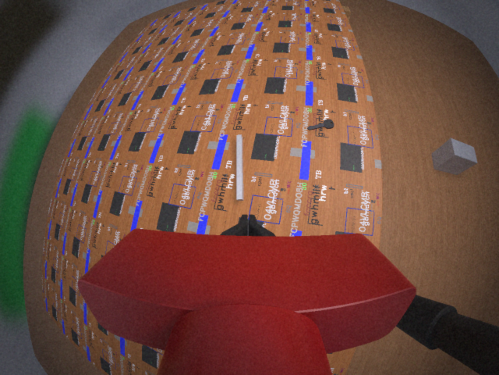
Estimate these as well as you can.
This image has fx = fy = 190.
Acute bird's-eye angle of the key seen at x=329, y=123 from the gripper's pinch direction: 13°
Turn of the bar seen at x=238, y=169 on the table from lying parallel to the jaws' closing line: 87°
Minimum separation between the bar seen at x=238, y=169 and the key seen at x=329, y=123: 0.119 m
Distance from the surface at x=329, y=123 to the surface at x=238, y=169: 0.185 m
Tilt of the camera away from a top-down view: 20°
